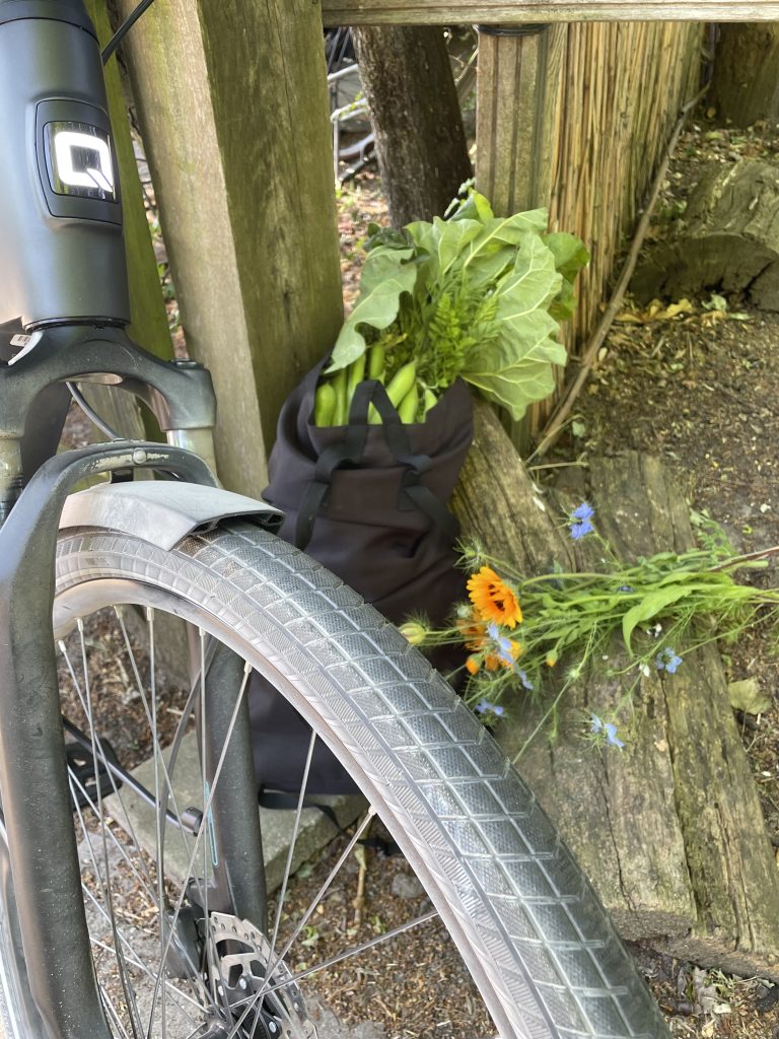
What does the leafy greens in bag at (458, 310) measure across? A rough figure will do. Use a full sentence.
The leafy greens in bag at (458, 310) is approximately 0.3 m in width.

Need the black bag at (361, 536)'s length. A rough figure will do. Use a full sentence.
The maximum extent of the black bag at (361, 536) is roughly 0.4 m.

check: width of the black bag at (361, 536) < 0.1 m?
nope

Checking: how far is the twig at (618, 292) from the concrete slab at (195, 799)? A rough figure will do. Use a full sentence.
The concrete slab at (195, 799) lies at a distance from the twig at (618, 292) of about 1.0 m.

